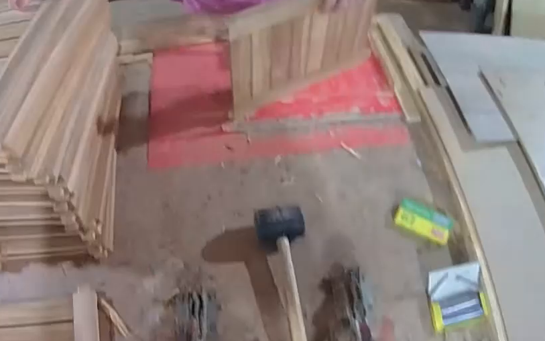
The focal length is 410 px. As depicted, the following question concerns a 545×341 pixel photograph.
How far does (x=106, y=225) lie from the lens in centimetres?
78.7

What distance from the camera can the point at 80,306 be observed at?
71.2 centimetres

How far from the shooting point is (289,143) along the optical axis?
964 millimetres

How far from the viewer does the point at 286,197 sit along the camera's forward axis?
0.88m

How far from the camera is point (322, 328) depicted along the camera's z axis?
72.1 centimetres

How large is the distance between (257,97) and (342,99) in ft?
0.72

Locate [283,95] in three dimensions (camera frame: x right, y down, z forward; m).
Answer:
(0.030, -0.190, 1.036)

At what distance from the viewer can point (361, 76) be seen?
1081mm

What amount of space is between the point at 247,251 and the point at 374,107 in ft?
1.63

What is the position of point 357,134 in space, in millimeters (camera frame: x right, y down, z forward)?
(206, -88, 982)

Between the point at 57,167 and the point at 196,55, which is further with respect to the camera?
the point at 196,55

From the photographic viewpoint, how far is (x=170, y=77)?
1.10 metres

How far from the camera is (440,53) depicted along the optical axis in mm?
1057

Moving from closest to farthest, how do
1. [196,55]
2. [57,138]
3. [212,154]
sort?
[57,138] → [212,154] → [196,55]

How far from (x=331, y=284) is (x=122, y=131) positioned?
2.026 feet

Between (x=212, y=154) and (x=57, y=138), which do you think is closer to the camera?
(x=57, y=138)

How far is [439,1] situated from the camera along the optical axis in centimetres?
249.8

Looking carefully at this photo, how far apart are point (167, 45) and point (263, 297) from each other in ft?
2.54

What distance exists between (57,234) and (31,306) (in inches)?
6.38

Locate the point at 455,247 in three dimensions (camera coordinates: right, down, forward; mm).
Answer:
(397, 158, 816)

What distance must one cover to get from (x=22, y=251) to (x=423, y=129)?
3.184ft

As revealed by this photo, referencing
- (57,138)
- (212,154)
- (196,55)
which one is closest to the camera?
(57,138)
